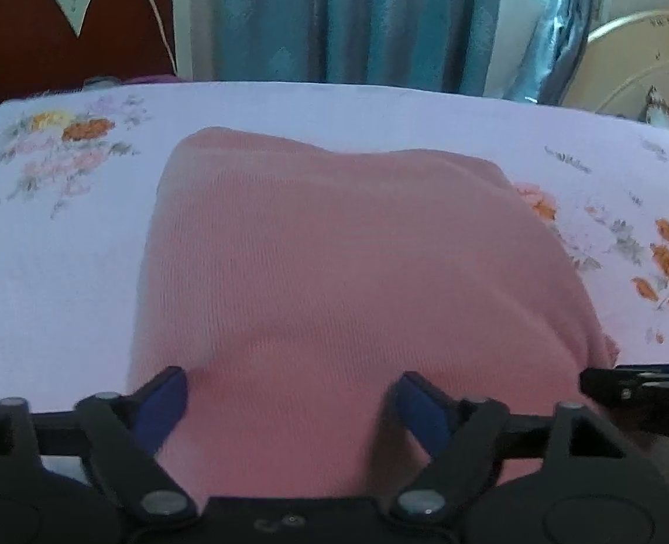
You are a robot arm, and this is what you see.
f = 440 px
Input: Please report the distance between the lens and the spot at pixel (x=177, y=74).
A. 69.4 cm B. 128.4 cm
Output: B
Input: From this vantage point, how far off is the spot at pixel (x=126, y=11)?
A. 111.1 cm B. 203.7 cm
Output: A
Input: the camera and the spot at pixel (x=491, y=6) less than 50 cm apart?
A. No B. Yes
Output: A
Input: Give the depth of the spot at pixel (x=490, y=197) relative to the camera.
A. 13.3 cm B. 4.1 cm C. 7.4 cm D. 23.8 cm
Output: D
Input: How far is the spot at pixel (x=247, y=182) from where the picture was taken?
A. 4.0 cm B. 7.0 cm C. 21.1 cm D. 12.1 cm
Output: C
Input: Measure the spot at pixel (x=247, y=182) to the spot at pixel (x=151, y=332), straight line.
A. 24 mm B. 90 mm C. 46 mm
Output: B
